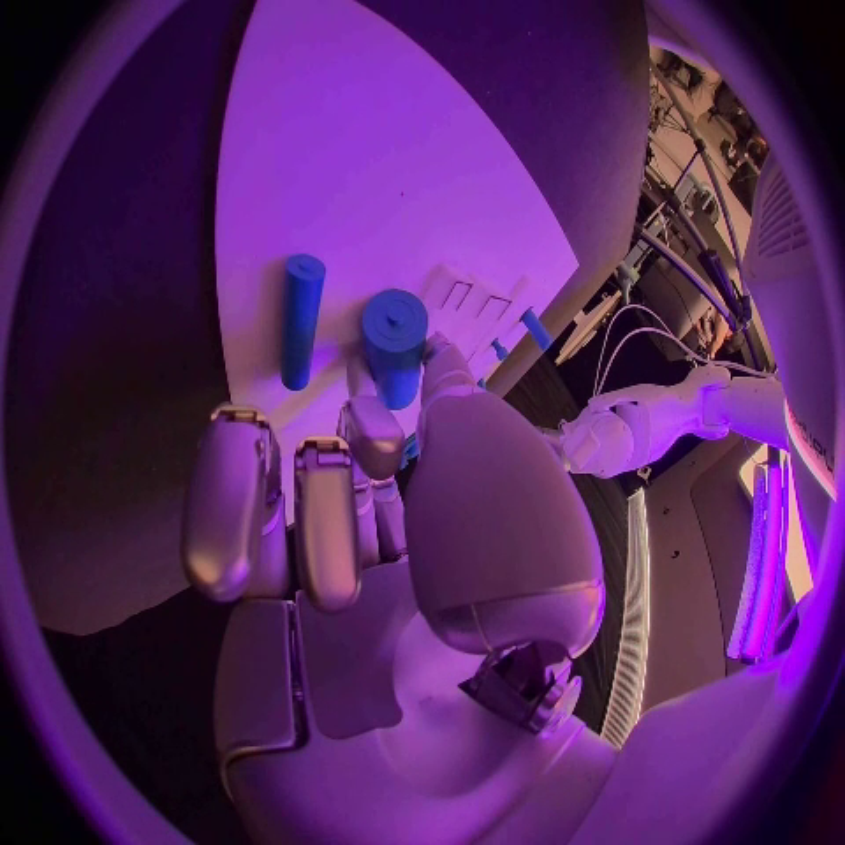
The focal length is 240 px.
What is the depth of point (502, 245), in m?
0.139
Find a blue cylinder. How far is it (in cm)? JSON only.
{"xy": [396, 340], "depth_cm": 10.7}
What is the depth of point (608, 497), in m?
2.045
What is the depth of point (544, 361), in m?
2.294
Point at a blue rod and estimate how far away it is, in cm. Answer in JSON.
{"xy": [303, 317], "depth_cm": 7.6}
